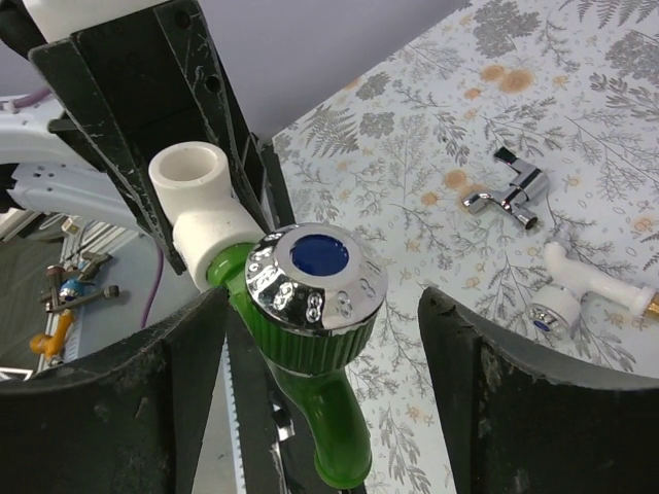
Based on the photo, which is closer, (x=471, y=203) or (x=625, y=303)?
(x=625, y=303)

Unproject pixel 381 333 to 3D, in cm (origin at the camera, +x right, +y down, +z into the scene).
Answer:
(6.1, 9.7, 45.9)

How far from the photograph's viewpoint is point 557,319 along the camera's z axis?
34.2 centimetres

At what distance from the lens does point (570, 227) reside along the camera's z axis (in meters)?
0.405

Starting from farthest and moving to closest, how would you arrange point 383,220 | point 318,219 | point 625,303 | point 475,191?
point 318,219 > point 383,220 > point 475,191 > point 625,303

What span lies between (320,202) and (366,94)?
21.2cm

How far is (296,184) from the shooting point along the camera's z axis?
0.656 metres

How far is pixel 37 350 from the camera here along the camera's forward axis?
0.791 meters

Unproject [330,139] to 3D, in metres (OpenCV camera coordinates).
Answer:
(0.004, -0.180, 0.666)

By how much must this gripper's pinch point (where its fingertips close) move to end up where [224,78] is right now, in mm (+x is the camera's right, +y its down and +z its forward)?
(-53, -109, 67)

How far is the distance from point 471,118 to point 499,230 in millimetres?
178

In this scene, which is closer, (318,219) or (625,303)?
(625,303)

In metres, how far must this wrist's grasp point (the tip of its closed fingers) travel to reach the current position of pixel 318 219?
0.447

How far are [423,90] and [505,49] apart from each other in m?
0.120

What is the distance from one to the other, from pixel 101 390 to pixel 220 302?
7.5 cm

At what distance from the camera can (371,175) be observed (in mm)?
580

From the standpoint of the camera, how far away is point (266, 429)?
471mm

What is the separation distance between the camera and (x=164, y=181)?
6.76 inches

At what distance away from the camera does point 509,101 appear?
515 millimetres

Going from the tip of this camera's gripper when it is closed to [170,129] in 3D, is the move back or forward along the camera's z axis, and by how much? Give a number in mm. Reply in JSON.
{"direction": "forward", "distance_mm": 76}

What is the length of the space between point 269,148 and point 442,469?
1.903 ft

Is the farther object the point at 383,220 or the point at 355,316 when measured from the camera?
the point at 383,220

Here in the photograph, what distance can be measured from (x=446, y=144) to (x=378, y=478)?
405 millimetres

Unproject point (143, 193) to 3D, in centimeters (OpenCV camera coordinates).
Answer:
(-8.7, -2.6, 19.0)

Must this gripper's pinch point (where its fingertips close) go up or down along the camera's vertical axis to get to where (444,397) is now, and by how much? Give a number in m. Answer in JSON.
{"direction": "down", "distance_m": 0.027}

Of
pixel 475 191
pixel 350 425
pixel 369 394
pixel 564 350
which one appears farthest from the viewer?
pixel 475 191

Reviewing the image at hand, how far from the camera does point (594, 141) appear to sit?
0.433 meters
